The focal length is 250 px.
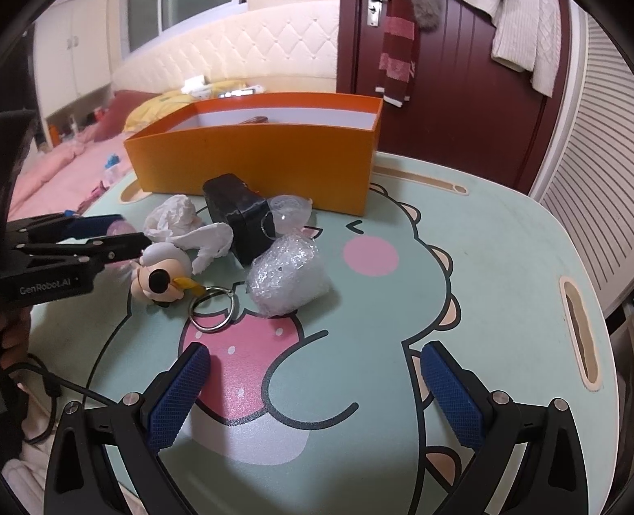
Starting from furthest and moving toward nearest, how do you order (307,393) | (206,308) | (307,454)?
(206,308) → (307,393) → (307,454)

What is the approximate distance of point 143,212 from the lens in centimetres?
20.4

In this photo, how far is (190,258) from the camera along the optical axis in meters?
0.136

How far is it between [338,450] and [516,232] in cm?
23.5

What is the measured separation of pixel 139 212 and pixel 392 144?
0.873m

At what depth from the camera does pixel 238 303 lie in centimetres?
13.5

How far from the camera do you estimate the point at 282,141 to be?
0.154 meters

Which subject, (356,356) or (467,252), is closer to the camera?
(356,356)

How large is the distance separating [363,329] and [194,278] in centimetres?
10.7

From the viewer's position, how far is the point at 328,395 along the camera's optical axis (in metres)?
0.100

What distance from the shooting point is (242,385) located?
0.102 m

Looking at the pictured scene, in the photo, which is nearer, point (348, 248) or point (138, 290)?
point (138, 290)

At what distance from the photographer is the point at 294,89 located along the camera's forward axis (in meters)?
0.838

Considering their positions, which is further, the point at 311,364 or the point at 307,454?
the point at 311,364

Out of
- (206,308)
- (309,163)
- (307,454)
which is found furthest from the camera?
(309,163)

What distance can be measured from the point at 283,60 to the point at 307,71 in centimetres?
11.8

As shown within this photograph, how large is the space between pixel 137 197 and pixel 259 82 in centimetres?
92.8

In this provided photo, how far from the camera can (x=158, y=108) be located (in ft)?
2.437

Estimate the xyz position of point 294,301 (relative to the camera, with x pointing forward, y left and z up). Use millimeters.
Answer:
(118, 11, -21)

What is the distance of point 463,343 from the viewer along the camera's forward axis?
0.379 ft

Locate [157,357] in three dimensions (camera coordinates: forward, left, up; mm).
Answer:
(109, 87, -53)

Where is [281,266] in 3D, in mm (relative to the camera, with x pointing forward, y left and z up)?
(115, 16, -4)
